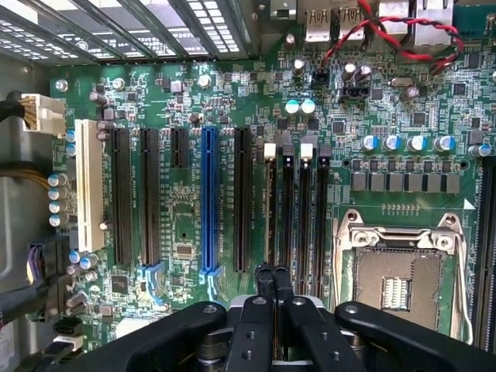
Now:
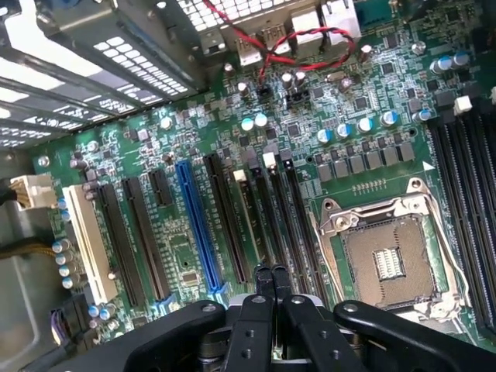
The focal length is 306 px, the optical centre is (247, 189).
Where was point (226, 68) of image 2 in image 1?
[288, 39]
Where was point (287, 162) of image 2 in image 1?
[324, 159]
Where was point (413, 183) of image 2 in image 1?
[447, 218]
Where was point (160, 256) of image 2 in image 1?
[159, 220]
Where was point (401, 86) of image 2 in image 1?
[468, 112]
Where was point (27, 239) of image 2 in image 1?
[24, 162]
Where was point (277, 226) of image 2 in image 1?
[292, 223]
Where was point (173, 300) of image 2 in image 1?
[161, 269]
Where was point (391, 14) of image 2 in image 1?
[484, 30]
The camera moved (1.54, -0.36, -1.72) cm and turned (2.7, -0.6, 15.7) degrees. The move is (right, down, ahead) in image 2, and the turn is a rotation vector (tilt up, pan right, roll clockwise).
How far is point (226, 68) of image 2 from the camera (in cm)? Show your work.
In image 1: (288, 39)
Lens distortion: small
With the camera's turn undone = (288, 39) rotated by (-2.7, 0.6, -15.7) degrees = (251, 50)
Parallax in x = 251 - 226 = 25 px
Pixels from centre = 251 - 247 = 4 px
Depth = (focal length × move right - pixels from centre × move ahead) / parallax = (306 × 1.54 - 4 × (-1.72)) / 25 = (471.24 - (-6.88)) / 25 = 478.12 / 25 = 19.1 cm
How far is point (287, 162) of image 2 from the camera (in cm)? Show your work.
In image 1: (324, 159)
Lens distortion: small
With the camera's turn undone = (324, 159) rotated by (-2.7, 0.6, -15.7) degrees = (318, 153)
Parallax in x = 318 - 287 = 31 px
Pixels from centre = 318 - 247 = 71 px
Depth = (focal length × move right - pixels from centre × move ahead) / parallax = (306 × 1.54 - 71 × (-1.72)) / 31 = (471.24 - (-122.12)) / 31 = 593.36 / 31 = 19.1 cm
